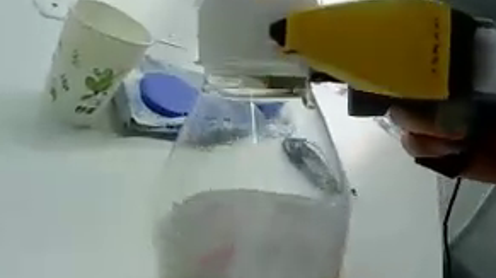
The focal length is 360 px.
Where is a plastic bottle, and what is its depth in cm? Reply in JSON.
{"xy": [251, 227], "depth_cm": 8.0}
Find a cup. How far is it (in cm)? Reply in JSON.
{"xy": [104, 41], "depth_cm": 21.3}
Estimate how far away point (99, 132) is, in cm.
26.4
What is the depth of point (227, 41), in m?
0.08
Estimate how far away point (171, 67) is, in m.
0.43
